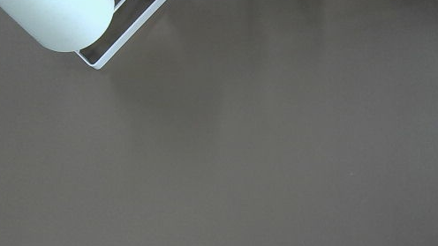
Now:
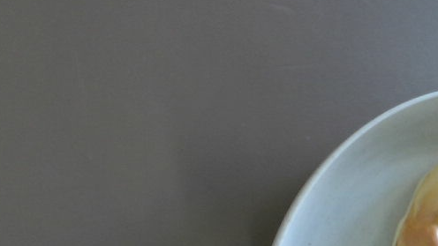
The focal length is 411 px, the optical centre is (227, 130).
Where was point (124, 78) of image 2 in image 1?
[393, 217]
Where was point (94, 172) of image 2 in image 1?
out of view
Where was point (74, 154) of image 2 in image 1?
out of view
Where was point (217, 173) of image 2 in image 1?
out of view
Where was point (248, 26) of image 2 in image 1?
out of view
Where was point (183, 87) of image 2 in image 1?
[419, 228]
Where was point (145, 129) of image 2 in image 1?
[397, 243]
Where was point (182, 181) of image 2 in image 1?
out of view
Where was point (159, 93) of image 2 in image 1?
[408, 228]
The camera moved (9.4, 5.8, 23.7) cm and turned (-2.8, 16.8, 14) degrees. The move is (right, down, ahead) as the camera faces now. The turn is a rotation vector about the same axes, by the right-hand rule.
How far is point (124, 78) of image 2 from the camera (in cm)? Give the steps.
In image 1: (393, 217)
Lens distortion: small
Corrected for the turn = (393, 217) rotated by (2.8, -16.8, -14) degrees = (277, 165)
Disparity in x = 277 − 124 = 153 px
Pixels from centre = 277 − 227 = 50 px
Depth = (focal length × move right − pixels from centre × move ahead) ÷ disparity = (411 × 9.4 − 50 × 23.7) ÷ 153 = (3863.4 − 1185) ÷ 153 = 2678.4 ÷ 153 = 17.5 cm
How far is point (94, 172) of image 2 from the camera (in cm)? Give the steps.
In image 1: out of view, so can't triangulate
Estimated depth ≈ 17.0 cm
